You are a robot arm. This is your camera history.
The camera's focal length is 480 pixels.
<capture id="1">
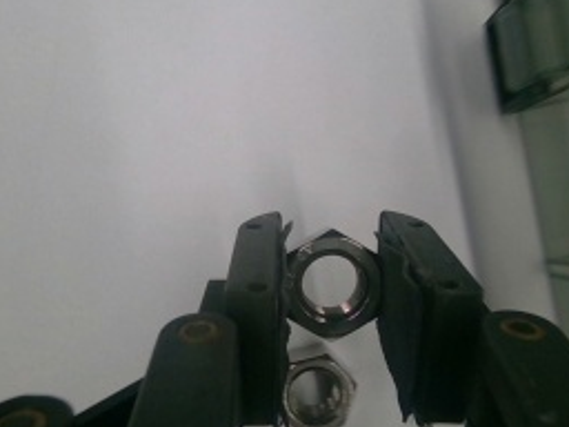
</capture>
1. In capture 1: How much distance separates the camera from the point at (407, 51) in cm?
14.3 cm
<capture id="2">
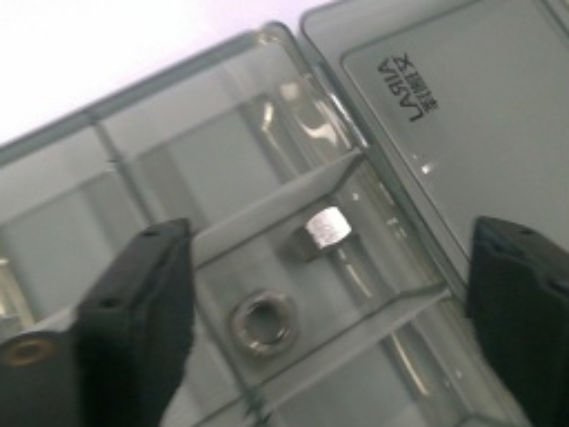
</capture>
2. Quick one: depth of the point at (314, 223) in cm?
16.1 cm
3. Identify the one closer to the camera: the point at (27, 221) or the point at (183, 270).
The point at (183, 270)
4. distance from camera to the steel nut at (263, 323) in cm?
16.2 cm
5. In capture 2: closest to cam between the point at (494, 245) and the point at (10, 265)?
The point at (494, 245)
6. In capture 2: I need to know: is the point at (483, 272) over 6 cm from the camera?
Yep
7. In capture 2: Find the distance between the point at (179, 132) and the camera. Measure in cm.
18.2 cm
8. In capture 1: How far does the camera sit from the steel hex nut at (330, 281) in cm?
13.1 cm
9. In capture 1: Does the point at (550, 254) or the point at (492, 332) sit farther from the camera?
The point at (550, 254)
